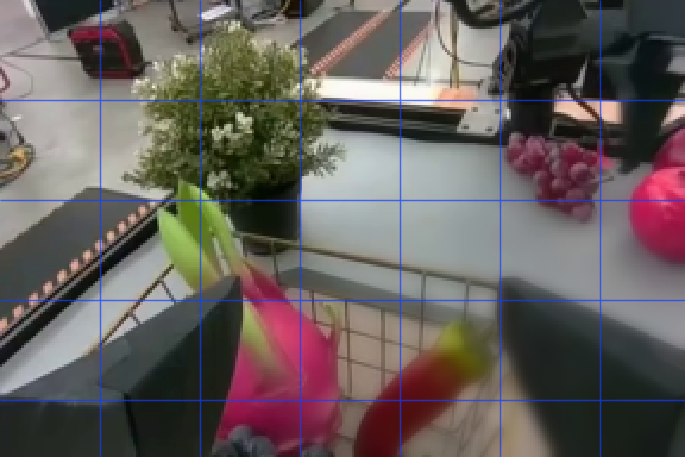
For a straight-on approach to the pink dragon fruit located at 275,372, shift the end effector four centimetres to the left and twelve centimetres down.
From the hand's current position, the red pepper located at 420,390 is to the right.
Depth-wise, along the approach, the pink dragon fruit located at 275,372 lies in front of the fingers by twelve centimetres.
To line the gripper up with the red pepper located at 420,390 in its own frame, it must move thirteen centimetres down.
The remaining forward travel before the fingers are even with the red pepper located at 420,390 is twelve centimetres.
